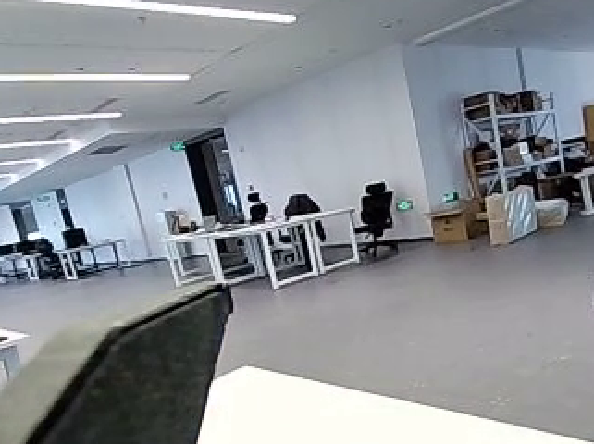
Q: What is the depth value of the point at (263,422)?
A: Approximately 761 mm.
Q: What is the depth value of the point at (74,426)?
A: Approximately 64 mm.
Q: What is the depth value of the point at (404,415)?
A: Approximately 654 mm.
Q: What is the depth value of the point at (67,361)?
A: Approximately 70 mm.
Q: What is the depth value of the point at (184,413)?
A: Approximately 87 mm.
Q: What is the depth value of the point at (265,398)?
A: Approximately 852 mm.
